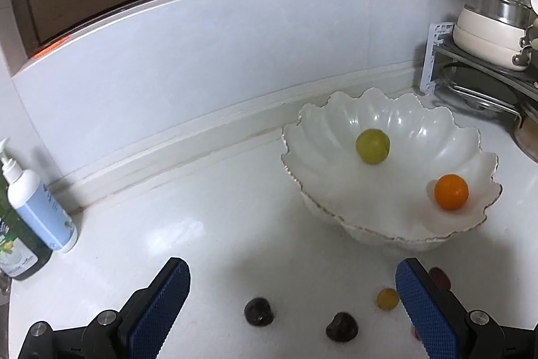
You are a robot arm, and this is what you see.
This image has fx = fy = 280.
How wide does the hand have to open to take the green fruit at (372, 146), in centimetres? I'd say 4.9 centimeters.
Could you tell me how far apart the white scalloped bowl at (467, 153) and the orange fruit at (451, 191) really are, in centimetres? roughly 9.1 centimeters
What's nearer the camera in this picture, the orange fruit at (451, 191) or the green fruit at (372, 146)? It's the orange fruit.
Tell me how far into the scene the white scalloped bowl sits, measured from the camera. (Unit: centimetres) 33.7 centimeters, roughly.
